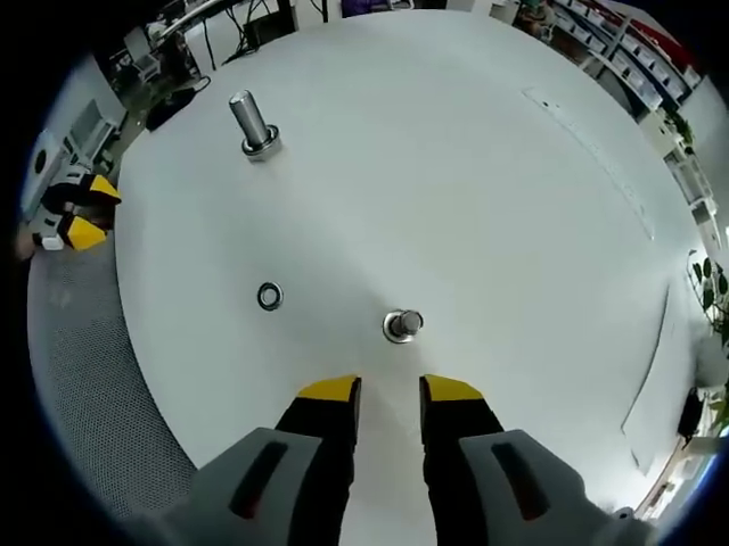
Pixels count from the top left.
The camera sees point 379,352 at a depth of 144 mm.
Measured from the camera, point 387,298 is 152 mm away.
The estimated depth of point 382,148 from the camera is 185 mm.
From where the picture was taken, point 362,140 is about 188 mm away.
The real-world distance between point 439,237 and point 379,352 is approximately 87 mm.
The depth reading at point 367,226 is 165 mm.
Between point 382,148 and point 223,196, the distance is 146 mm.
